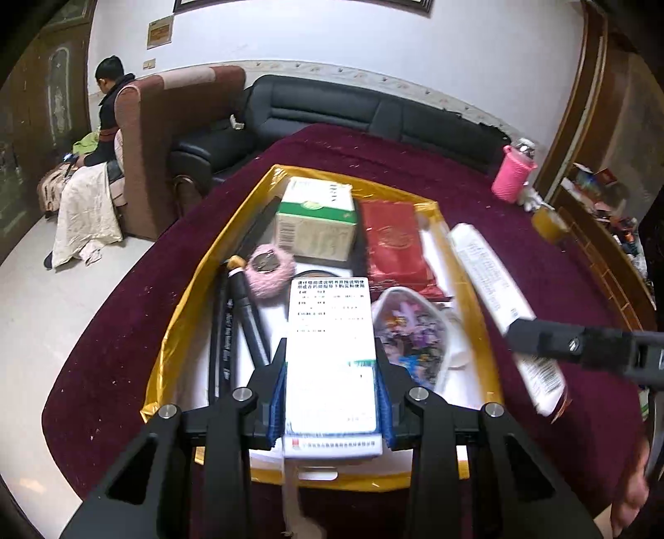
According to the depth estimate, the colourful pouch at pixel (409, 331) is 172 mm from the camera.
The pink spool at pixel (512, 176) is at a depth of 493 mm.
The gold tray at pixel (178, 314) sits 137 mm from the camera.
